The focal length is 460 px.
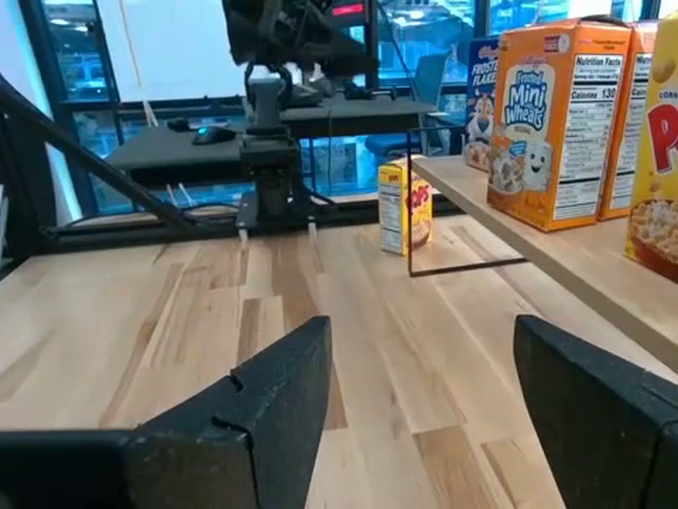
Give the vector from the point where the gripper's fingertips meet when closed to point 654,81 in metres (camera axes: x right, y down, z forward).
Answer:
(0.131, -0.103, 0.099)

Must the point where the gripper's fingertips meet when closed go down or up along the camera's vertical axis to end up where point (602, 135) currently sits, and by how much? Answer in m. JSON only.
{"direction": "up", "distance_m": 0.092}

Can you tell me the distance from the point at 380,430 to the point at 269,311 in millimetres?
219

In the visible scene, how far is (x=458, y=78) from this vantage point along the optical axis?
138.77 inches

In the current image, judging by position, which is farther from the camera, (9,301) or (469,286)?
(9,301)

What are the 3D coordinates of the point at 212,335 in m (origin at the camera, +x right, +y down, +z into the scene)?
(-0.127, 0.083, 0.479)

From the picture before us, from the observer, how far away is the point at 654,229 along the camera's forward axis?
0.218 m

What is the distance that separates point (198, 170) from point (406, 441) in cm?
89.8

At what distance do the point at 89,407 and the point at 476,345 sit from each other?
1.106ft

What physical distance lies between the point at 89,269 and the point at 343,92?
1.009m

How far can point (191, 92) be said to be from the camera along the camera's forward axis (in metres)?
3.121

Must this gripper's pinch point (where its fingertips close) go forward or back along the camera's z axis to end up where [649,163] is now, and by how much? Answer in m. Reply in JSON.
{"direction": "forward", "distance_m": 0.108}

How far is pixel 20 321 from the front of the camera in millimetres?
536

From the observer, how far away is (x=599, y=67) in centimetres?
24.6

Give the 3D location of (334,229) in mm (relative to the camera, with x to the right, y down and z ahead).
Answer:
(-6, -40, 751)

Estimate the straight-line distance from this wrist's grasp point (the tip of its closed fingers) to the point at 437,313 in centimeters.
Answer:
39.2

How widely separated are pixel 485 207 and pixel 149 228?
0.586 metres

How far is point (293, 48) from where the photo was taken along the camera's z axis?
530 millimetres

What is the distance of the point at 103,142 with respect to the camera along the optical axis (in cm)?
348.5

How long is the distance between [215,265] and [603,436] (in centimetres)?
62.0

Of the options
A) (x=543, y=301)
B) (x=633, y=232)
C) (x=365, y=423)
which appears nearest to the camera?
(x=633, y=232)

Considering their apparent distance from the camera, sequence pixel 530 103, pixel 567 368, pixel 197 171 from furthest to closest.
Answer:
pixel 197 171, pixel 530 103, pixel 567 368

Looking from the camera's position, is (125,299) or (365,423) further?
(125,299)

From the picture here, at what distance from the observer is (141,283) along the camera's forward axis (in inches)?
23.86

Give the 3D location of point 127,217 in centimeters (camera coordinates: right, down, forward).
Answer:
(-36.2, -6.5, 82.9)

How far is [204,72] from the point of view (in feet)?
10.068

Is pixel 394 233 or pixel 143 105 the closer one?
pixel 394 233
